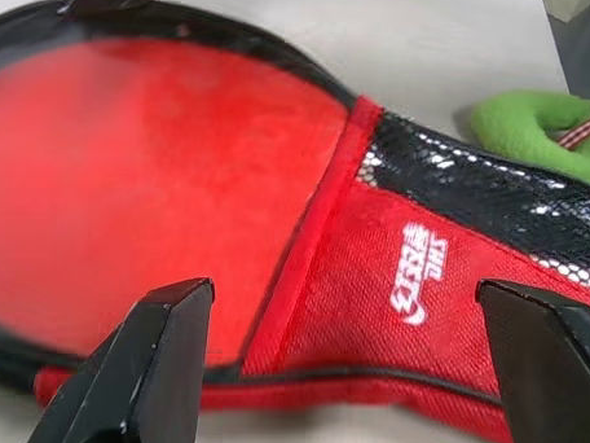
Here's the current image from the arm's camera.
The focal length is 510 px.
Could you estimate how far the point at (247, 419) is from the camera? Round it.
14 centimeters
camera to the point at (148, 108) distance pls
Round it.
20 centimeters
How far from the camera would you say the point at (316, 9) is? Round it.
33 centimeters
